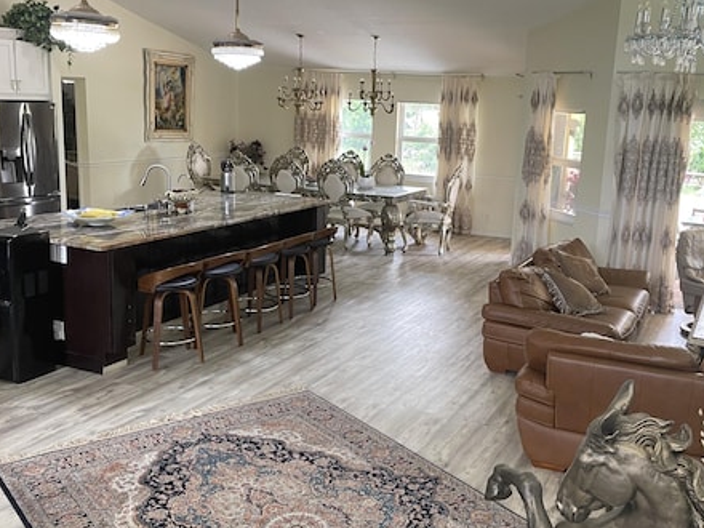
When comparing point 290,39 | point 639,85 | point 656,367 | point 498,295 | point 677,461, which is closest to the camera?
point 677,461

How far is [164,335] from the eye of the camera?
673 centimetres

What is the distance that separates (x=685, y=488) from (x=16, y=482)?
12.3 ft

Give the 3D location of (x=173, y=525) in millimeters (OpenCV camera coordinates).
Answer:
(-877, 1290, 3772)

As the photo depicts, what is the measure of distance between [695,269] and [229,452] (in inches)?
206

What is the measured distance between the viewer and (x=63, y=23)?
17.5 feet

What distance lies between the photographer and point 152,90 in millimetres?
11607

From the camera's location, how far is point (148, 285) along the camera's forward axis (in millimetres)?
5775

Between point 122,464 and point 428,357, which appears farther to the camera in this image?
point 428,357

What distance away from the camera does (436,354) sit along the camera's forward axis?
6428 millimetres

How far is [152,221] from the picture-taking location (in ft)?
21.1

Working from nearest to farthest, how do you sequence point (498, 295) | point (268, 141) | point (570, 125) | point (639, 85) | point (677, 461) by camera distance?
point (677, 461)
point (498, 295)
point (639, 85)
point (570, 125)
point (268, 141)

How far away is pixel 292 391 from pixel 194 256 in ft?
7.02

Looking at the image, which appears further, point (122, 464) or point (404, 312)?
point (404, 312)

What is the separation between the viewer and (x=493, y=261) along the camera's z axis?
10.4m

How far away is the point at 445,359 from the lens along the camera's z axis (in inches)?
248

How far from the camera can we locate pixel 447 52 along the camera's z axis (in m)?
10.5

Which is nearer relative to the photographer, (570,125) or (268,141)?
(570,125)

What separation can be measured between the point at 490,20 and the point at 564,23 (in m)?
0.85

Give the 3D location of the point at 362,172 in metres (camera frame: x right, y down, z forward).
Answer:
(0.17, -1.42, 11.59)

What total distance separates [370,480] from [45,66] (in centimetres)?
738

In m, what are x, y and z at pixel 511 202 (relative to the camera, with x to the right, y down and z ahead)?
(2.55, -0.99, 11.92)

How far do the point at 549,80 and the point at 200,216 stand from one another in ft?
14.8
